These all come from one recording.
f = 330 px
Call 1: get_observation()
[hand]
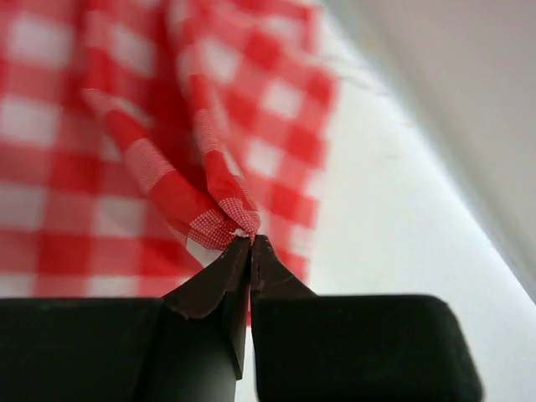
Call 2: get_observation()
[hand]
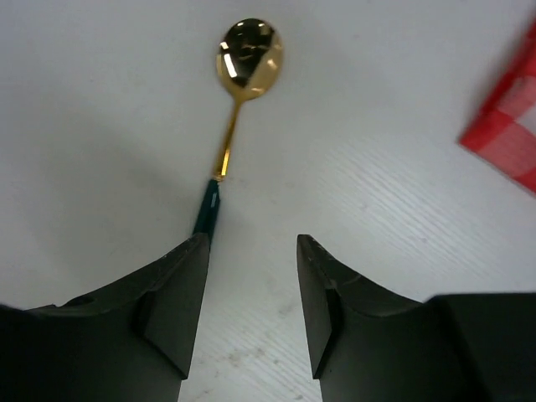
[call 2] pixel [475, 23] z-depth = 218 mm
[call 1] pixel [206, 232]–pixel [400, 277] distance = 293 mm
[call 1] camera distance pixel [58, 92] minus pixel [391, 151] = -172 mm
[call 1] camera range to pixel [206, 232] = 181 mm
